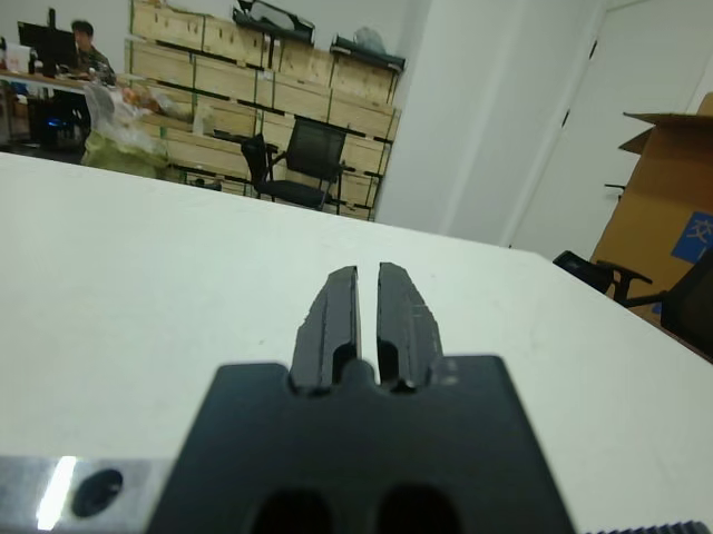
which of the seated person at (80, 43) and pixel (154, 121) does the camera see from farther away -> the seated person at (80, 43)
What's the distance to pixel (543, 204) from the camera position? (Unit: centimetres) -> 229.1 cm
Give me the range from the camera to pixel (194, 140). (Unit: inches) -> 84.7 in
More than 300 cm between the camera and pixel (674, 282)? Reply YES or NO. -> NO
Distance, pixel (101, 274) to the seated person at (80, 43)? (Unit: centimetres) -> 371.3 cm
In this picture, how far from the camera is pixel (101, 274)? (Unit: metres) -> 0.248 m
